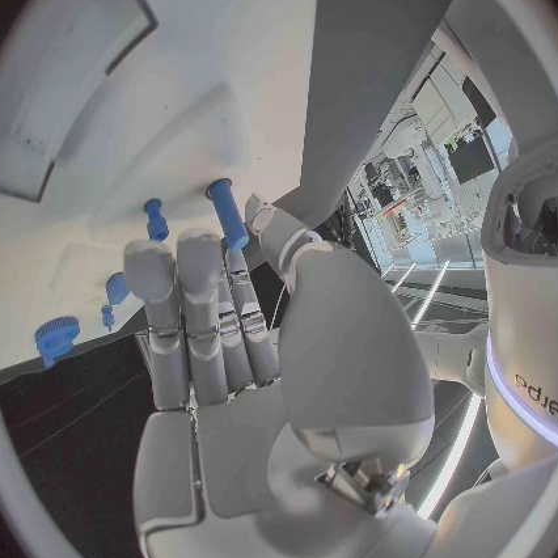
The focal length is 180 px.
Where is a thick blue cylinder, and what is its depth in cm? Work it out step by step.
Position in the image: (220, 191)
Edges: (216, 181), (239, 249)
Apparent span = √((239 - 216)² + (249 - 181)²) = 72 px
Physical span ≈ 4.6 cm
Distance from the camera = focal length · physical span / apparent span = 180 · 4.6 / 72 = 11.5 cm
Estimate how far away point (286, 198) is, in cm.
24.4
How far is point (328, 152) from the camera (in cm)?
19.2
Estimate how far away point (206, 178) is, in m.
0.111
